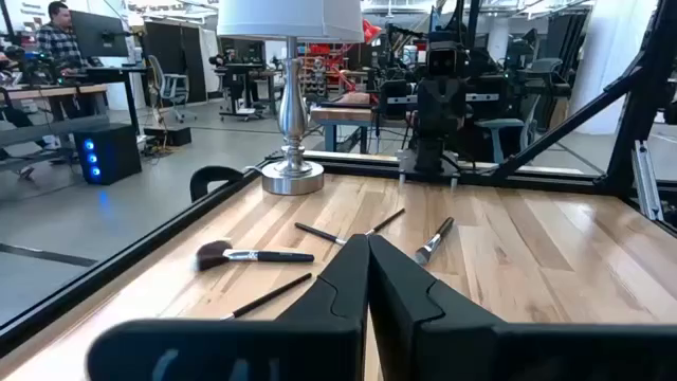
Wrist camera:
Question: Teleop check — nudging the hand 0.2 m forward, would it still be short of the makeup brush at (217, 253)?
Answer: yes

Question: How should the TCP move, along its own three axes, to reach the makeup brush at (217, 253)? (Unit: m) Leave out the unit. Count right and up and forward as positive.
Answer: [-0.159, -0.153, 0.263]

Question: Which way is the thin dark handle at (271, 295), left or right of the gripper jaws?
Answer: left

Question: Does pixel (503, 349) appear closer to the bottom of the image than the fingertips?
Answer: yes

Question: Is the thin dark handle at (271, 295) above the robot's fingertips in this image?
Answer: no

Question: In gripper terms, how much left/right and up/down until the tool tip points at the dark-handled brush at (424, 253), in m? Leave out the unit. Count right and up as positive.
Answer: [0.090, -0.154]

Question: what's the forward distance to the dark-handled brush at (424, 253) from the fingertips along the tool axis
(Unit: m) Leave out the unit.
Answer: 0.267

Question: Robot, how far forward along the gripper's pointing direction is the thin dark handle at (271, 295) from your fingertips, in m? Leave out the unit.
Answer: 0.191

